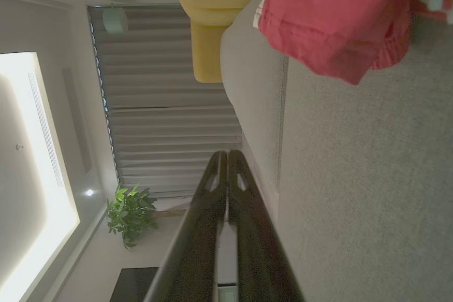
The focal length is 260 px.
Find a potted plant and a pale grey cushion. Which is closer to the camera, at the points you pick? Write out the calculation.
Potted plant: at (131, 209), depth ≈ 354.8 cm
Pale grey cushion: at (417, 219), depth ≈ 14.2 cm
Compare the depths: 14.2 < 354.8
Closer: pale grey cushion
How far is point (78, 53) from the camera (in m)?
3.47
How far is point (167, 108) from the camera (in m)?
3.90
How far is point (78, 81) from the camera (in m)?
3.57
